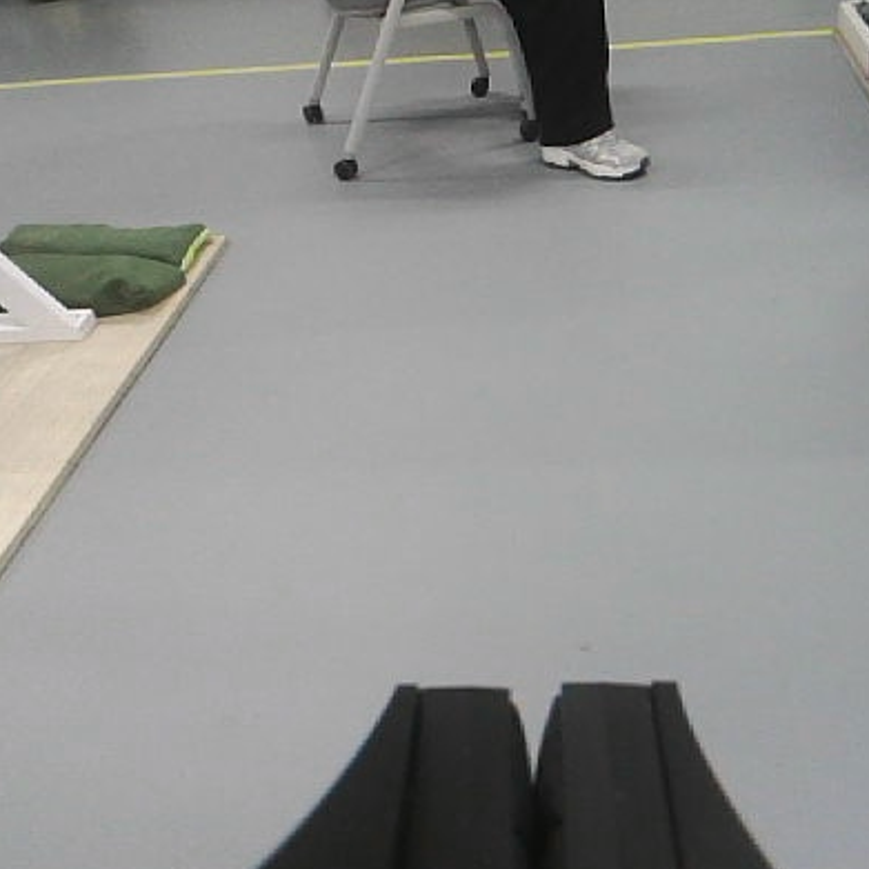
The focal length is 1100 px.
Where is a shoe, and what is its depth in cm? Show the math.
Location: (603, 156)
Edge pixels: (543, 154), (647, 154)
Span in the image = 647 − 543 = 104 px
Real span ≈ 26.3 cm
Distance from the camera = focal length × real span ÷ span in the image = 1100 × 26.3 ÷ 104 = 278.2 cm
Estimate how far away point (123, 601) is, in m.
1.486
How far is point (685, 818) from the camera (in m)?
0.108
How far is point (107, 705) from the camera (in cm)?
133.0
